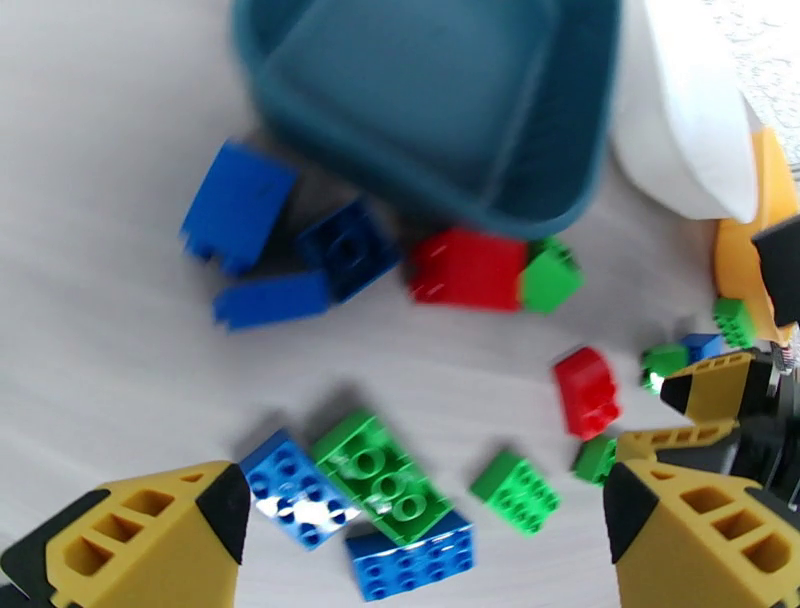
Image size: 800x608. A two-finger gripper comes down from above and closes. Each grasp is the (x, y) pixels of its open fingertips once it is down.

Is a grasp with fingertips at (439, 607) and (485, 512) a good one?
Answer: No

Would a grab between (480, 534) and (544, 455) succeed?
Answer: Yes

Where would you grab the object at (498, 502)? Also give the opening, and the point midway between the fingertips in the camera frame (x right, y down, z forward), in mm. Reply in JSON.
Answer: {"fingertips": [[481, 528], [540, 458]], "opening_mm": 53, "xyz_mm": [58, 112, 216]}

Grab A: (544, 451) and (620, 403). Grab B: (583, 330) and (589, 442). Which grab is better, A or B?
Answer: A

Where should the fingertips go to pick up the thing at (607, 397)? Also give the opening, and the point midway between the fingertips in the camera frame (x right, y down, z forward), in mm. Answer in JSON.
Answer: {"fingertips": [[541, 411], [613, 362]], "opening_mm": 70, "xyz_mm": [104, 54, 239]}

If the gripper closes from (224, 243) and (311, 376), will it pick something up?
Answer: No

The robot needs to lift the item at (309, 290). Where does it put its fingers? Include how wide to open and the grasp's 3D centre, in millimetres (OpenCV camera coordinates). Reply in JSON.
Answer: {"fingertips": [[189, 325], [343, 291]], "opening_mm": 67, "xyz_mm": [-58, 5, 164]}

